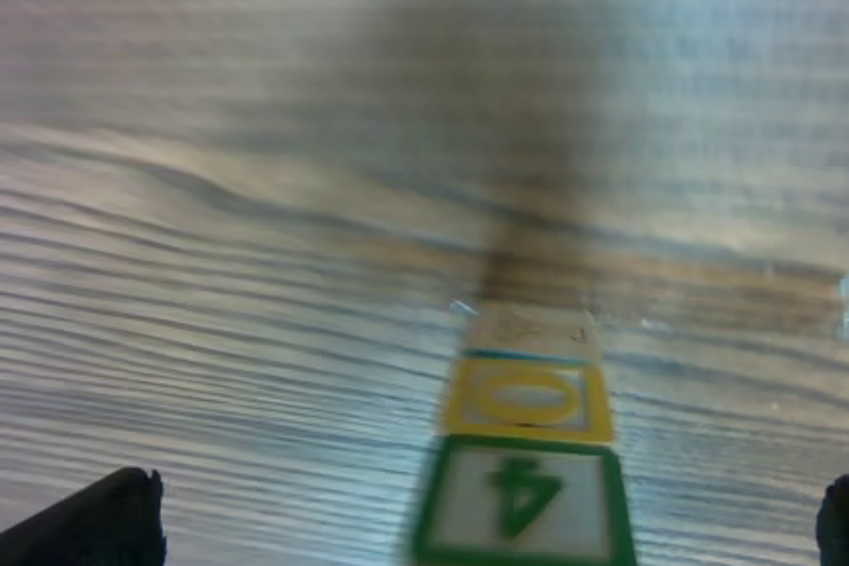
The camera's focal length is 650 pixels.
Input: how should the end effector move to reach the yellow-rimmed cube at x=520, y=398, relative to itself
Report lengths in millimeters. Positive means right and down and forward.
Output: (2, -1, 25)
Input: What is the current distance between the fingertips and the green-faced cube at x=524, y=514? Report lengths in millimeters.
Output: 9
